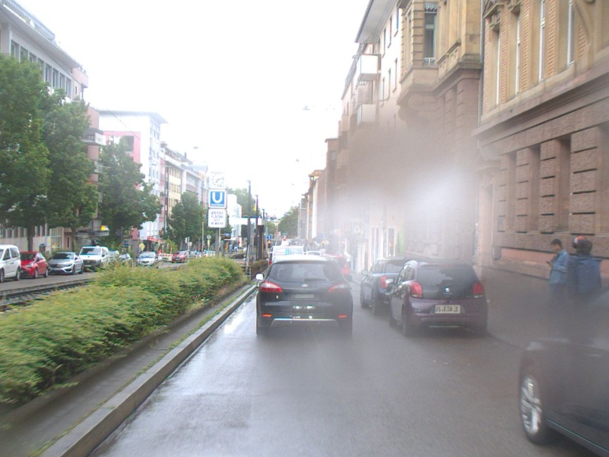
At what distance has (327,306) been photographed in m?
14.8

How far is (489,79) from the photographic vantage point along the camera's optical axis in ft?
82.6

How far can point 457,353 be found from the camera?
13.8 m

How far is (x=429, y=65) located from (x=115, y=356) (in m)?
26.2

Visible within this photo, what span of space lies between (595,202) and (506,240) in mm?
6608

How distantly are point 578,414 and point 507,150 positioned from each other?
686 inches

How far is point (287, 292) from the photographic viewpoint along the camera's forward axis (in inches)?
582

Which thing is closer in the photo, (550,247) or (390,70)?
(550,247)

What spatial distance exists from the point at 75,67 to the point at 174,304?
223 ft

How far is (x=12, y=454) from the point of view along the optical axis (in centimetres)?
581

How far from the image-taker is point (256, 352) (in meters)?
13.8

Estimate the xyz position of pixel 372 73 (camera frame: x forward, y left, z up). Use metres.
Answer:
(55.73, -4.45, 9.62)

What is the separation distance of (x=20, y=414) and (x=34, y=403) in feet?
2.00

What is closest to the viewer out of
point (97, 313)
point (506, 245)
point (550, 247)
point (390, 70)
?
point (97, 313)

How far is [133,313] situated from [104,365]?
5.84 feet

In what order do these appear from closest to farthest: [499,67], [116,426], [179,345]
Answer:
[116,426] < [179,345] < [499,67]

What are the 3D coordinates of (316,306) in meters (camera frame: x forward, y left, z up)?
(14.74, -0.21, -1.28)

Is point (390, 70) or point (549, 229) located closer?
point (549, 229)

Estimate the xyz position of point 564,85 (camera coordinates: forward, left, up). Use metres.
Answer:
(17.93, -5.45, 2.85)

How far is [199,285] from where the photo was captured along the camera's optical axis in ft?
65.0

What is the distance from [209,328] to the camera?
15829mm

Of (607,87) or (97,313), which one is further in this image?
(607,87)

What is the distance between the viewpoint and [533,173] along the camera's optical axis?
2090 centimetres
